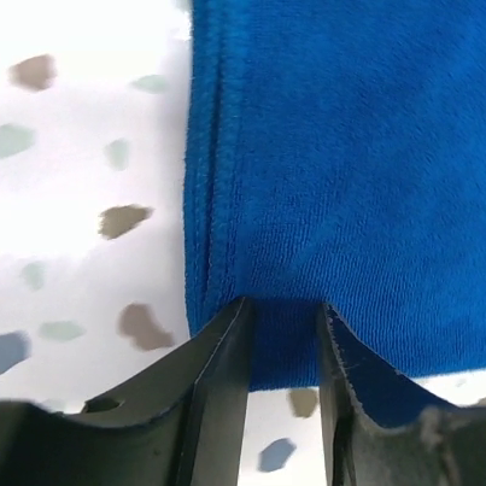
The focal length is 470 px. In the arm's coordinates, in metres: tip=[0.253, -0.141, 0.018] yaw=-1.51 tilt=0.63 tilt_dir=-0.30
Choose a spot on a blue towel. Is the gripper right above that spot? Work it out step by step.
Blue towel: pixel (438, 126)
Going straight down, the gripper lands at: (279, 305)
Error right in the picture ≈ 0.051 m
Error up in the picture ≈ 0.056 m
Picture right, in the arm's axes = (cos(yaw), sin(yaw)) = (cos(-1.51), sin(-1.51)) = (0.061, -0.998)
Picture up, in the arm's axes = (-sin(yaw), cos(yaw)) = (0.998, 0.061)
Move = error right × picture right + error up × picture up = 0.051 × (0.061, -0.998) + 0.056 × (0.998, 0.061) = (0.059, -0.047) m
New position = tip + move = (0.253, -0.141) + (0.059, -0.047) = (0.312, -0.188) m
Distance to move = √(0.059² + (-0.047)²) = 0.075 m
Lined up (within 0.02 m)? 0.075 ≥ 0.02, so no
